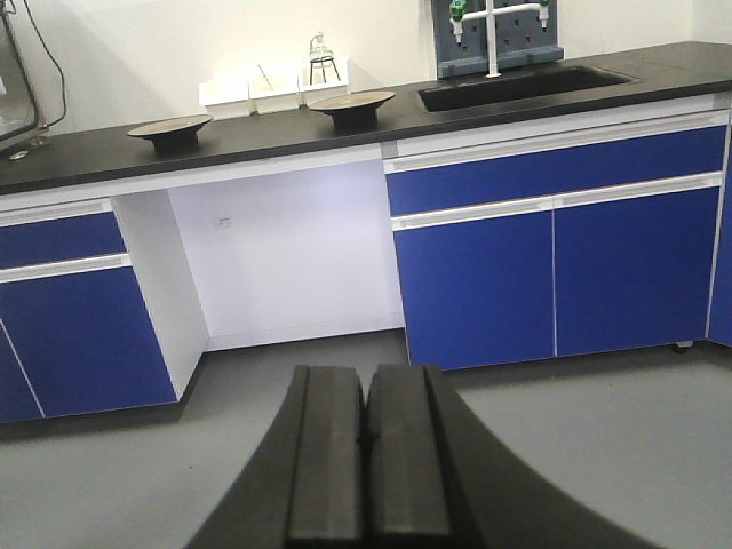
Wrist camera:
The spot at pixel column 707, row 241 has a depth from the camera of 1.40 m.
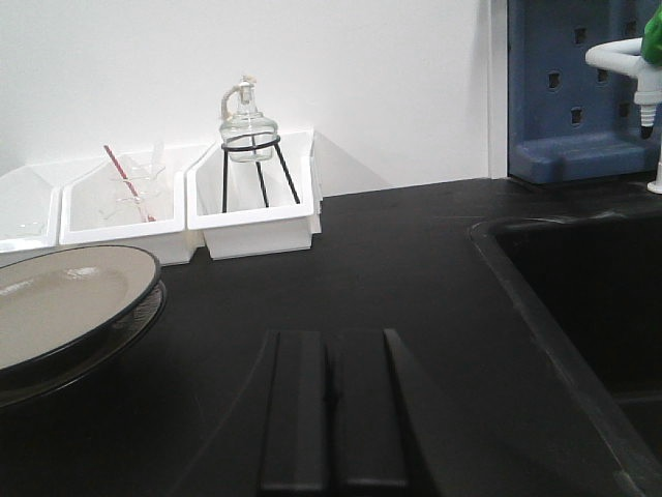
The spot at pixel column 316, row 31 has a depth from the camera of 0.75 m.
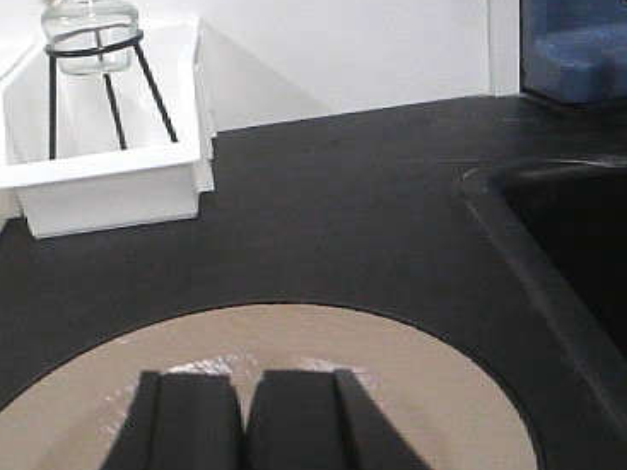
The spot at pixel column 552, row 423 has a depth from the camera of 0.39 m.
